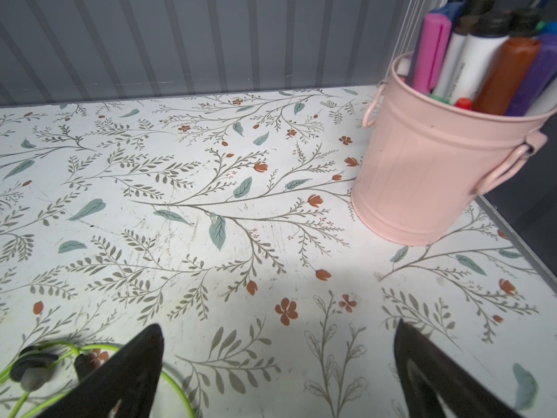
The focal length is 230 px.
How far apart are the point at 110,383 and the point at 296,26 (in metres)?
0.416

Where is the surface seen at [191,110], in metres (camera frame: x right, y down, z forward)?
(-0.122, -0.129, 0.330)

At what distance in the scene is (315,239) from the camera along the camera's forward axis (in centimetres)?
20.7

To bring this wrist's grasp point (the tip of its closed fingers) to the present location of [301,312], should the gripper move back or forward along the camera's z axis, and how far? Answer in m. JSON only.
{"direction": "forward", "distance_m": 0.074}

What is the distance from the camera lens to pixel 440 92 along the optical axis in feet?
0.451

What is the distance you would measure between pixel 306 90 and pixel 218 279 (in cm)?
31.2

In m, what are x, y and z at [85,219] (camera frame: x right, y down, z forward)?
(-0.175, 0.009, 0.216)

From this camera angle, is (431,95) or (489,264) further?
(489,264)

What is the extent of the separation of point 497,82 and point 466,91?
1.3cm

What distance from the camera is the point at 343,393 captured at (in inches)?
5.60

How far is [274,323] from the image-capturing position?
165 mm

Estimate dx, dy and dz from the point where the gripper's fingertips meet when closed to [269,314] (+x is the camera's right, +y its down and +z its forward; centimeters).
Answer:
(-0.9, 2.1, 7.3)

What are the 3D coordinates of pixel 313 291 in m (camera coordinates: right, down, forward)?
(0.027, 0.058, 0.179)

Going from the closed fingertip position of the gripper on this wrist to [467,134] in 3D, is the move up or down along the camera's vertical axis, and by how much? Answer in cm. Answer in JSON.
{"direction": "up", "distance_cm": 8.8}

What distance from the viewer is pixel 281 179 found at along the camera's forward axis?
252 millimetres

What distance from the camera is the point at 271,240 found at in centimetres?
20.5

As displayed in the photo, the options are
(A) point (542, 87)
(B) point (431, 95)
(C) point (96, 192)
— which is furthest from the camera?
(C) point (96, 192)

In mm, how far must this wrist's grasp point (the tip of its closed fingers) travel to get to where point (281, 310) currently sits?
77

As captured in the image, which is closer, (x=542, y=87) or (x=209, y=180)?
(x=542, y=87)

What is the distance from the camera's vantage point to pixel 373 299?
6.93 inches

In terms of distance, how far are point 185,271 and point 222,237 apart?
0.127ft

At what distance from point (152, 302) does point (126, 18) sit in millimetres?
361

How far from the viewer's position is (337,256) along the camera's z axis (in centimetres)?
19.7

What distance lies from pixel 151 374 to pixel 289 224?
150 mm

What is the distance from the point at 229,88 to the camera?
1.313 ft

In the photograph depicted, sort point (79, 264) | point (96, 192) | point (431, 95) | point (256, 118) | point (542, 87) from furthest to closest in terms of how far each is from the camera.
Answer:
1. point (256, 118)
2. point (96, 192)
3. point (79, 264)
4. point (431, 95)
5. point (542, 87)

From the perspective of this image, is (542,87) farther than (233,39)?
No
